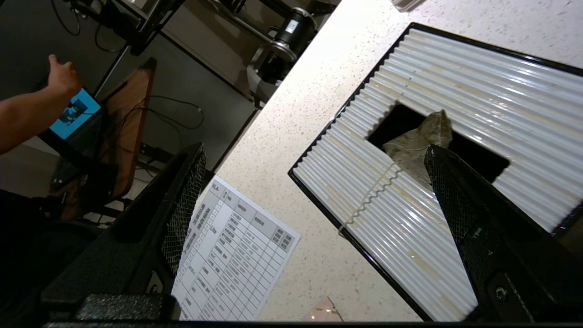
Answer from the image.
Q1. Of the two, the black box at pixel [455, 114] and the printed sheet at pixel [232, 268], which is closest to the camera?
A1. The black box

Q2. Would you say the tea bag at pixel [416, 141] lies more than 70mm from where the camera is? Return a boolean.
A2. True

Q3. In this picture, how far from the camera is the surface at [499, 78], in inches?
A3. 6.1in

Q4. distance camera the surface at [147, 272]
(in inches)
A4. 2.9in

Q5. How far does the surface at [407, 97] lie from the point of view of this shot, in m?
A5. 0.178m

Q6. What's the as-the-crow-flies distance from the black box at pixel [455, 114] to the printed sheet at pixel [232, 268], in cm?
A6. 34.7cm

